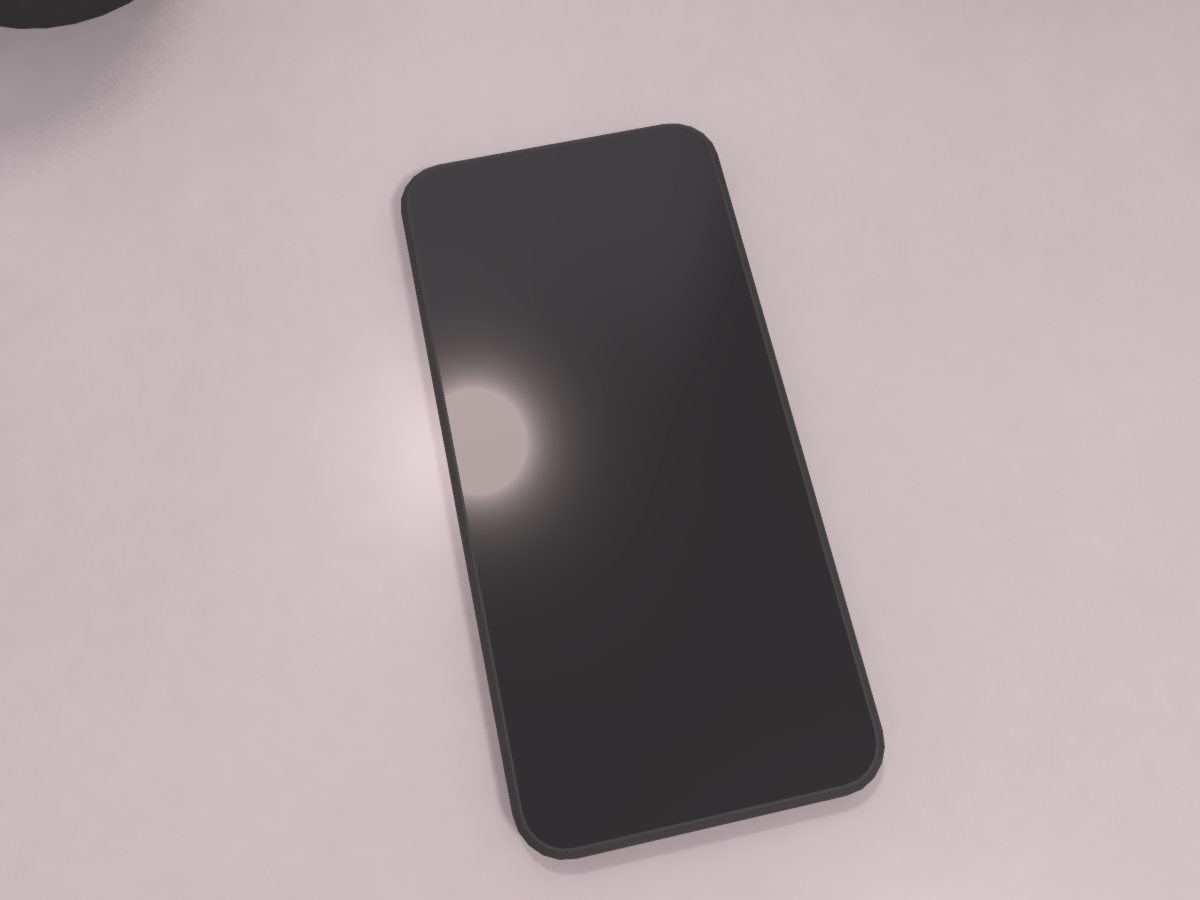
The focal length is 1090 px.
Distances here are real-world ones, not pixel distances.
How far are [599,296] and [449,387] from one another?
0.037m

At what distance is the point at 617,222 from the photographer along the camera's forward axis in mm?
234

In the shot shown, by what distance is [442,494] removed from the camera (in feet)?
0.735

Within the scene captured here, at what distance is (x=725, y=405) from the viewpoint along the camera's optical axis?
0.222 metres

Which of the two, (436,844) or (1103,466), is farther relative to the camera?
(1103,466)

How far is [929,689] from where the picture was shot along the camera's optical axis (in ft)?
0.702

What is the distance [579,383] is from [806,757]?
8.5 centimetres

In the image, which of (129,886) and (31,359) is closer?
(129,886)

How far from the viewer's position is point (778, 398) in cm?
22.3

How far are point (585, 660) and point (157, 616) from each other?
0.085 metres

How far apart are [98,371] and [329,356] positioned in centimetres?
4.8

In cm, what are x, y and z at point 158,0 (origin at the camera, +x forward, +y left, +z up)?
(25.9, 10.5, 10.7)

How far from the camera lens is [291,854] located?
7.99 inches

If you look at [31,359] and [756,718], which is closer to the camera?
[756,718]

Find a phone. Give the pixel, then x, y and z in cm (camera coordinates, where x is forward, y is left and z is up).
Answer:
[632, 496], at (21.6, -0.6, -0.9)

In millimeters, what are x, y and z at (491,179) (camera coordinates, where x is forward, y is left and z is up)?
(237, 23, 59)

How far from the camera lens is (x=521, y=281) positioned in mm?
230

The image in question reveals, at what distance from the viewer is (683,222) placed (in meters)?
0.235
